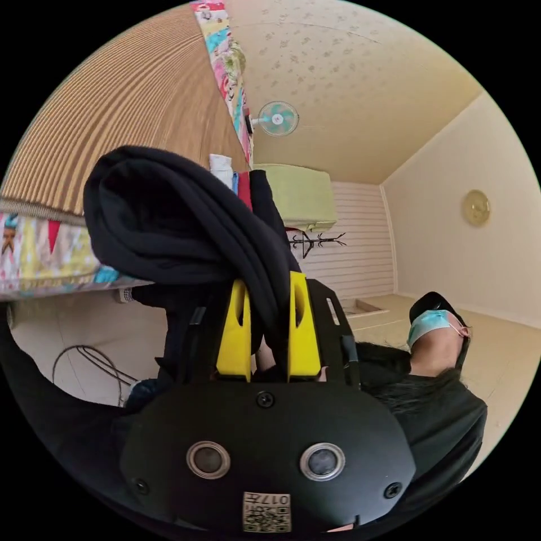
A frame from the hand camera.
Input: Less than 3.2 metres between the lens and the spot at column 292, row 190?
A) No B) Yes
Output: B
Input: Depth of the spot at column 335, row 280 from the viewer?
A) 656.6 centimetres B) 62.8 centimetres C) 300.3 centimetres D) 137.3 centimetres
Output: C
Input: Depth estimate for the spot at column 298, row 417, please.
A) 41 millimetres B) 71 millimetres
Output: A
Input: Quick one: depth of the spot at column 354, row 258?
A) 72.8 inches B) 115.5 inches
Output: B
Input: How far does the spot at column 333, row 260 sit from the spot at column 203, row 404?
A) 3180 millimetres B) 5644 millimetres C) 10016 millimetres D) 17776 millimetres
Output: A
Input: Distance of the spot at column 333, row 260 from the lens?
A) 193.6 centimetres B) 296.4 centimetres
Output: B
